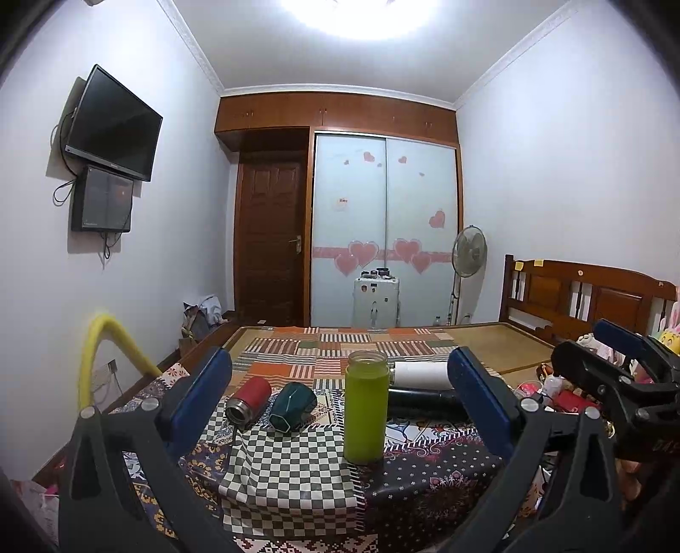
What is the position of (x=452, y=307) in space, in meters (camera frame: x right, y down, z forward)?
(1.047, 0.313, 2.274)

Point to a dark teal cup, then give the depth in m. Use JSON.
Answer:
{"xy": [293, 406], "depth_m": 0.408}

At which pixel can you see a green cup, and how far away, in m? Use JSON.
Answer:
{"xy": [366, 409], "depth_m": 0.314}

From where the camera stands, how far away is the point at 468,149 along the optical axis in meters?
2.185

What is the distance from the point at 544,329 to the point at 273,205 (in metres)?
2.917

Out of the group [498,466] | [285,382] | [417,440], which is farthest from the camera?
[285,382]

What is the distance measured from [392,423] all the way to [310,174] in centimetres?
226.9

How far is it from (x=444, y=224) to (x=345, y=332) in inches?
62.92

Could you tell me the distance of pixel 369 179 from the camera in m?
2.386

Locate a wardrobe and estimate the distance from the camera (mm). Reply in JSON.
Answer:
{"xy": [385, 230], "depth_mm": 2438}

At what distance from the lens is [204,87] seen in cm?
170.1

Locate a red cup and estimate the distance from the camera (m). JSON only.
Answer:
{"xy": [249, 402], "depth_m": 0.415}

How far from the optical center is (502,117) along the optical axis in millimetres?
1543

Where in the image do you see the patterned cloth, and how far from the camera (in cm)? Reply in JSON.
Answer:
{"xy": [298, 481], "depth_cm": 27.9}

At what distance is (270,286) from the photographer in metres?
3.010

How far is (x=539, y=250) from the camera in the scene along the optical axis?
1358 millimetres

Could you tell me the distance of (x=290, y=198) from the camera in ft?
9.630

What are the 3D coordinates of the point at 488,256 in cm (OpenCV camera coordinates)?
(129.9, -15.8, 203.5)

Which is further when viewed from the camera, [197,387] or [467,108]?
[467,108]

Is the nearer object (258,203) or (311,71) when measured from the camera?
(311,71)

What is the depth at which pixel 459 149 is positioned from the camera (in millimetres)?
2362

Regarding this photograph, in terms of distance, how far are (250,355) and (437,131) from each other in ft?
8.803
